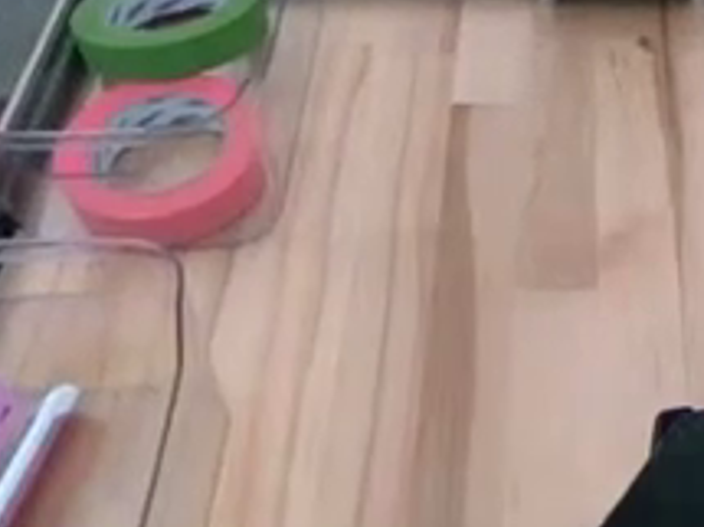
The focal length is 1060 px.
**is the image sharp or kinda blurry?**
It's fairly soft and blurry, with little fine detail.

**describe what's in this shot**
A light wood surface with a green and a pink roll of tape at the upper left, some thin metal wire, a white-tipped object at the lower left and a dark shape at the lower right.

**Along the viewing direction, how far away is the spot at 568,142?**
659 mm

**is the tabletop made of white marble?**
No, the tabletop is light wood with visible grain.

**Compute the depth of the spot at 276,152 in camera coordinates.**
699 mm

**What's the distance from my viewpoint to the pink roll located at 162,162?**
706 mm

